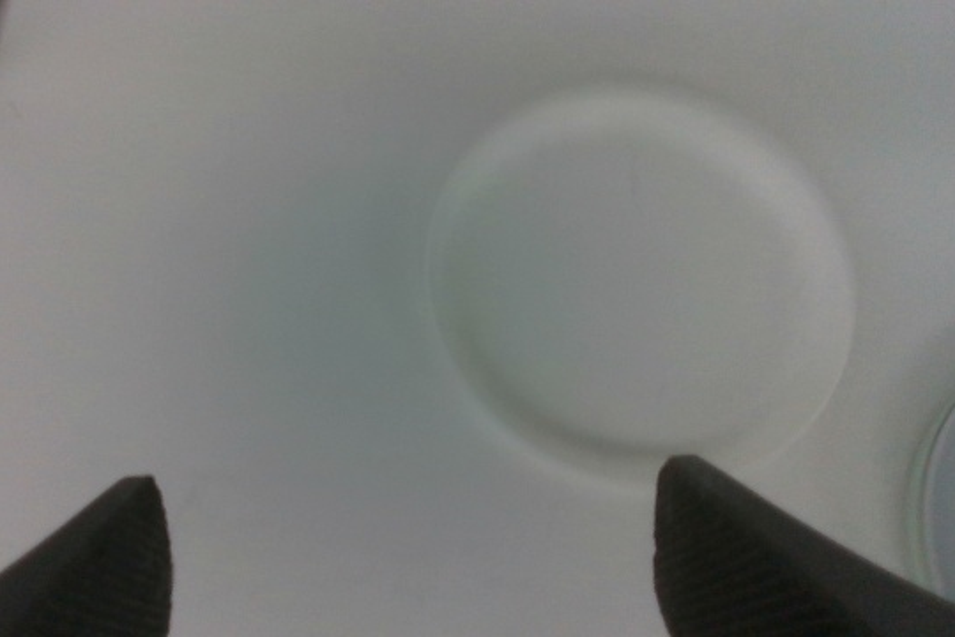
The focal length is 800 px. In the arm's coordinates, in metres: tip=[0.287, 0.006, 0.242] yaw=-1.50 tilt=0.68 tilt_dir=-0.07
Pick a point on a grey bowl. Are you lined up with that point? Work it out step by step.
Grey bowl: pixel (941, 501)
Where the gripper would land if lowered straight down: (352, 557)
Error right in the image ≈ 0.249 m
Error up in the image ≈ 0.015 m
Image right, in the arm's axes = (cos(yaw), sin(yaw)) = (cos(-1.50), sin(-1.50)) = (0.071, -0.997)
Image up, in the arm's axes = (-sin(yaw), cos(yaw)) = (0.997, 0.071)
Move = error right × image right + error up × image up = 0.249 × (0.071, -0.997) + 0.015 × (0.997, 0.071) = (0.033, -0.247) m
Goal = tip + move = (0.287, 0.006) + (0.033, -0.247) = (0.320, -0.241) m
Length of the move = √(0.033² + (-0.247)²) = 0.249 m
Lined up (within 0.02 m)? 0.249 ≥ 0.02, so no
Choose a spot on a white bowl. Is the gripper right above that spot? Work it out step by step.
White bowl: pixel (641, 292)
Where the gripper would land if lowered straight down: (352, 557)
Error right in the image ≈ 0.131 m
Error up in the image ≈ 0.111 m
Image right, in the arm's axes = (cos(yaw), sin(yaw)) = (cos(-1.50), sin(-1.50)) = (0.071, -0.997)
Image up, in the arm's axes = (-sin(yaw), cos(yaw)) = (0.997, 0.071)
Move = error right × image right + error up × image up = 0.131 × (0.071, -0.997) + 0.111 × (0.997, 0.071) = (0.120, -0.123) m
Goal = tip + move = (0.287, 0.006) + (0.120, -0.123) = (0.407, -0.117) m
Length of the move = √(0.120² + (-0.123)²) = 0.172 m
Lined up (within 0.02 m)? 0.172 ≥ 0.02, so no
